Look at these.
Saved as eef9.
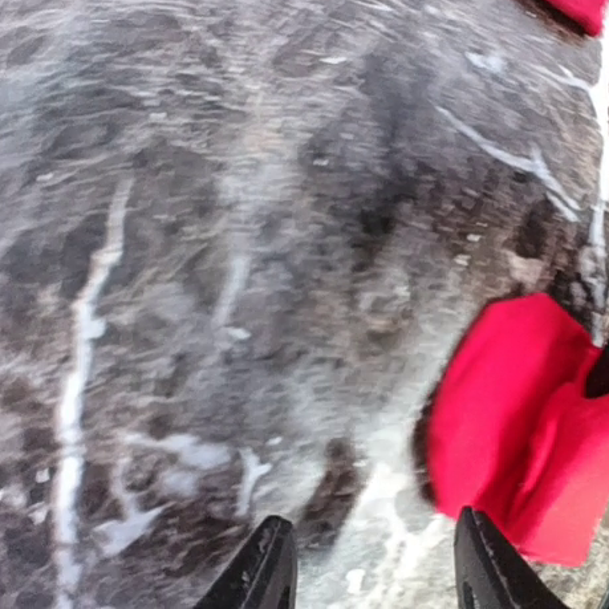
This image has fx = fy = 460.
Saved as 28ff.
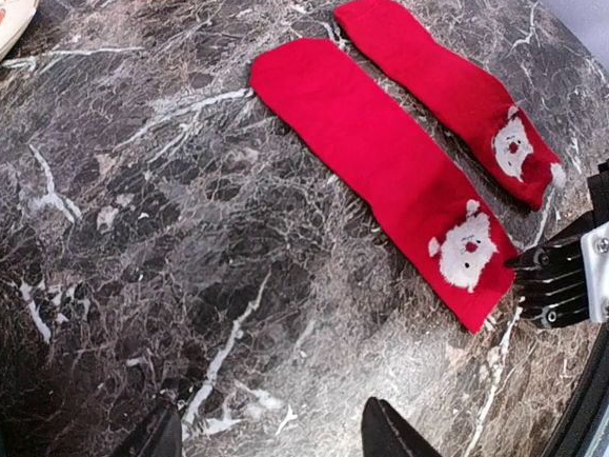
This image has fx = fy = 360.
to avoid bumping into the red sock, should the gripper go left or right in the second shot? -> left
